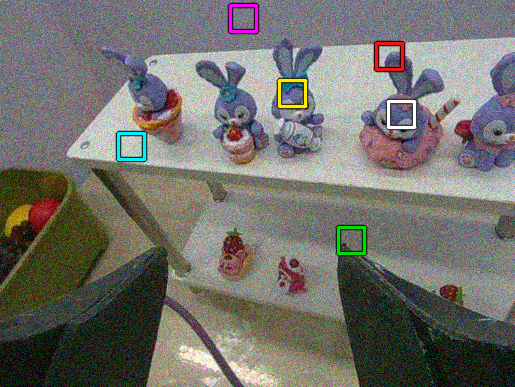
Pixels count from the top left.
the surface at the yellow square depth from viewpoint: 30.0 centimetres.
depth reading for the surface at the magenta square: 71.5 centimetres.
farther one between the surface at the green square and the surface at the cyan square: The surface at the green square.
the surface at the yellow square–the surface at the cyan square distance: 19.2 centimetres.
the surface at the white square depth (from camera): 25.5 centimetres.
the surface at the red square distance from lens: 23.1 centimetres.
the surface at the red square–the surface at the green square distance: 39.4 centimetres.
